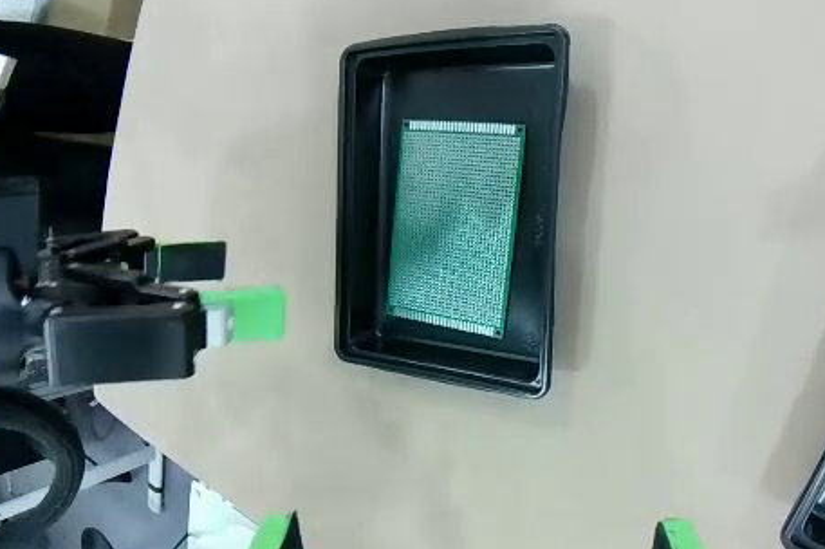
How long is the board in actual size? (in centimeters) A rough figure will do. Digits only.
12
